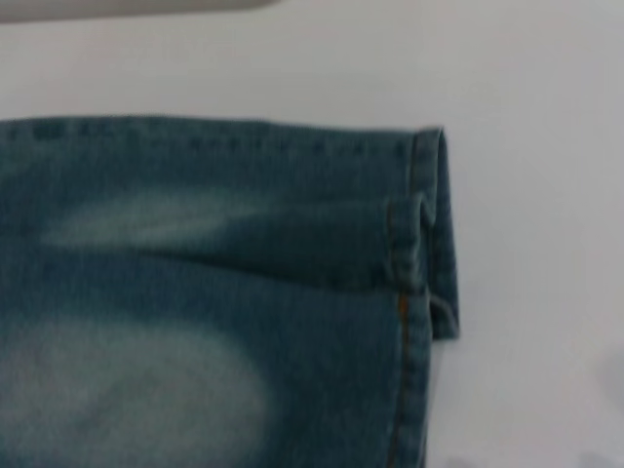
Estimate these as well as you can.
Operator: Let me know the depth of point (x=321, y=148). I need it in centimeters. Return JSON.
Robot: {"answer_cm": 40.4}
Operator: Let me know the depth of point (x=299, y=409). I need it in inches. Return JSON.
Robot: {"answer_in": 12.1}
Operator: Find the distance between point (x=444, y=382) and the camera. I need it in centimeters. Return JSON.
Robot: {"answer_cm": 30.6}
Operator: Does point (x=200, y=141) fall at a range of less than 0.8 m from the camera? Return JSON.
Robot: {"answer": true}
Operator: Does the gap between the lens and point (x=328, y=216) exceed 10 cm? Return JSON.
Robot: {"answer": true}
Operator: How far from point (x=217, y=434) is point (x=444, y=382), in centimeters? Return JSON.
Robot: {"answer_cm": 12.1}
